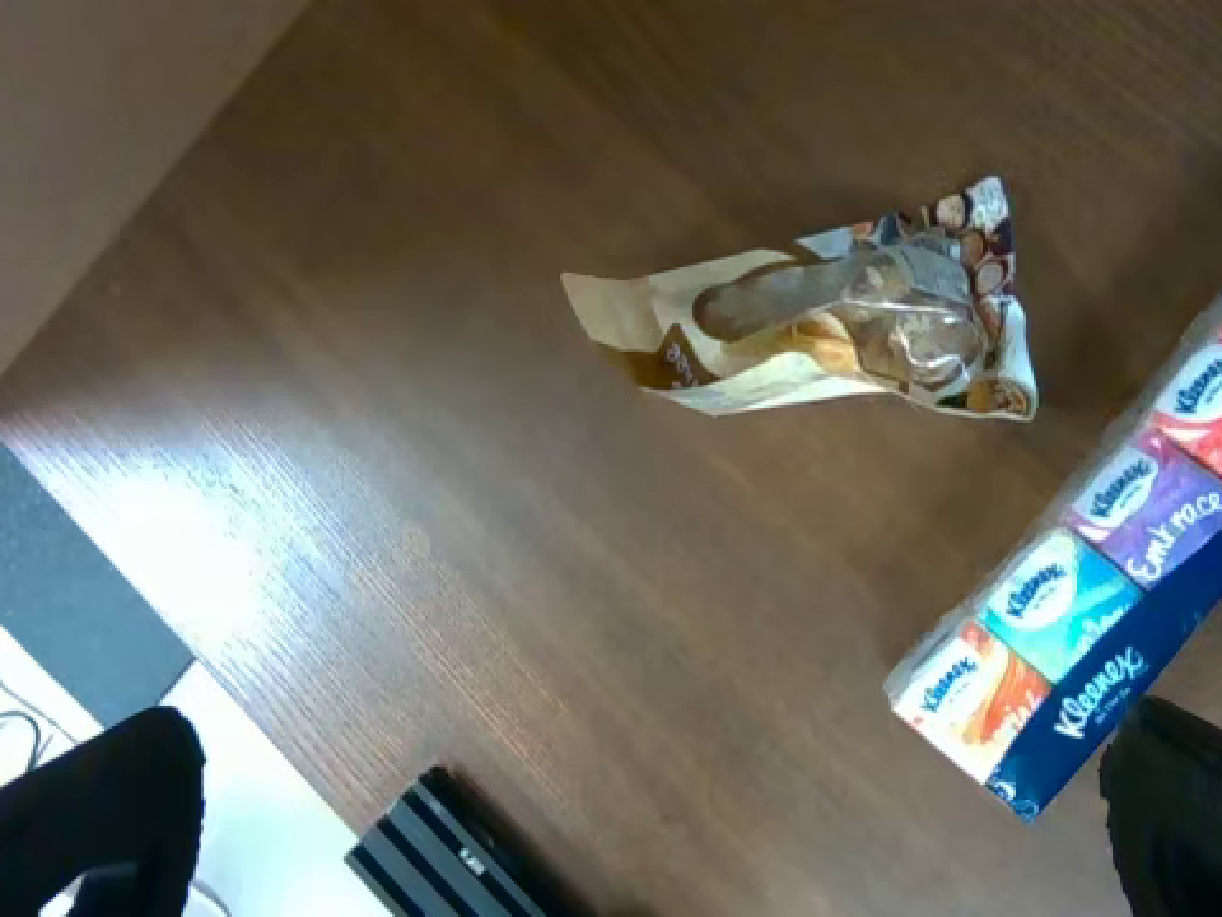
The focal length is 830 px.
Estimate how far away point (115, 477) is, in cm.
47.6
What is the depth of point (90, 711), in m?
1.340
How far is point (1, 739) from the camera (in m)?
1.362
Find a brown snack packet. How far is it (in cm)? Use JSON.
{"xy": [879, 309], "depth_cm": 36.8}
